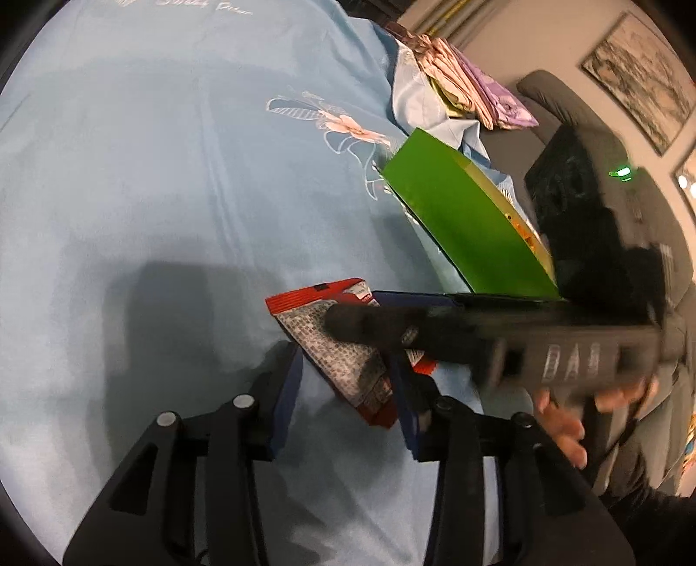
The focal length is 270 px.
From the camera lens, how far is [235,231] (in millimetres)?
140

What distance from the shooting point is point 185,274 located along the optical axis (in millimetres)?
110

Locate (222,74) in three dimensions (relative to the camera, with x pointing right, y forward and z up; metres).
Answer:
(-0.178, 0.261, 0.299)

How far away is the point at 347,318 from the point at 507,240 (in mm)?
174

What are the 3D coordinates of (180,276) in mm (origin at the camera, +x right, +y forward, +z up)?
(-79, 109, 4)

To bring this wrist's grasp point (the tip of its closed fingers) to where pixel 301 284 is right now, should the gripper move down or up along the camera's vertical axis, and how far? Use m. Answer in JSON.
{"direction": "up", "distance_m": 0.035}

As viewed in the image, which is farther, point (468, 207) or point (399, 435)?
point (468, 207)

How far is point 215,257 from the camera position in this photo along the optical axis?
124 millimetres

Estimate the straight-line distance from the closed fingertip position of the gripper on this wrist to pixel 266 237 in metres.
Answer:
0.081

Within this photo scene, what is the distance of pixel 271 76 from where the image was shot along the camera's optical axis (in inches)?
12.97

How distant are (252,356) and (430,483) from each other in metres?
0.115

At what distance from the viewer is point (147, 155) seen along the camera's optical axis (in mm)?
131

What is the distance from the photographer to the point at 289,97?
305 millimetres

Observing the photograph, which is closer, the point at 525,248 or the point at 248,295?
the point at 248,295

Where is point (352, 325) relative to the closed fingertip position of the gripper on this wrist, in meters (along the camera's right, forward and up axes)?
(0.002, -0.010, 0.017)

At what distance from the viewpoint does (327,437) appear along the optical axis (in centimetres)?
10.3

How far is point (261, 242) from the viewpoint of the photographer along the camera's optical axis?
14.6 cm

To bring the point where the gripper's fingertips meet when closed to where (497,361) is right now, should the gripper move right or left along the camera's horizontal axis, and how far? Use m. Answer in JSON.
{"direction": "right", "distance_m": 0.047}

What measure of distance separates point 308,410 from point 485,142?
0.869 m

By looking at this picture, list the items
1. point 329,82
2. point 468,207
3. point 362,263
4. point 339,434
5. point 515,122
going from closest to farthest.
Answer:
point 339,434 → point 362,263 → point 468,207 → point 329,82 → point 515,122

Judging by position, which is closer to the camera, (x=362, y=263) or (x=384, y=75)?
(x=362, y=263)

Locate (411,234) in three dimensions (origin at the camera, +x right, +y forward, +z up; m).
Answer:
(0.059, 0.243, 0.048)

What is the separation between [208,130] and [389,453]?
26.4 centimetres

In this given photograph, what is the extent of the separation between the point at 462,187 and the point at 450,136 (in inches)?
17.64

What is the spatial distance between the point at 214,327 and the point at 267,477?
67 mm

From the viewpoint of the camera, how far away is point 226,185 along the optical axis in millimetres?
156

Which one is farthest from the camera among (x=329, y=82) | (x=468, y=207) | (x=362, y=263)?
(x=329, y=82)
